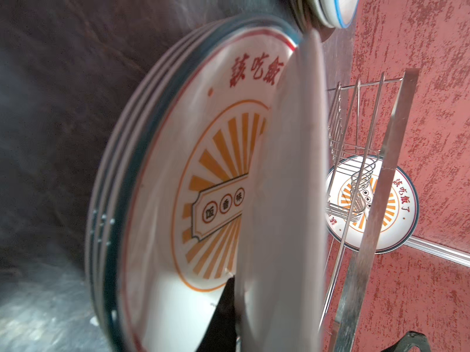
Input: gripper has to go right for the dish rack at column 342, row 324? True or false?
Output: True
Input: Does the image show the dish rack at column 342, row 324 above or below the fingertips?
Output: Below
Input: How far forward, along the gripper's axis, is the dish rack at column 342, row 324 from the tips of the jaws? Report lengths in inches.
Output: 2
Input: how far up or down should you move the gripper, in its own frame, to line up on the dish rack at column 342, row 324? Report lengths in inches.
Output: down 5
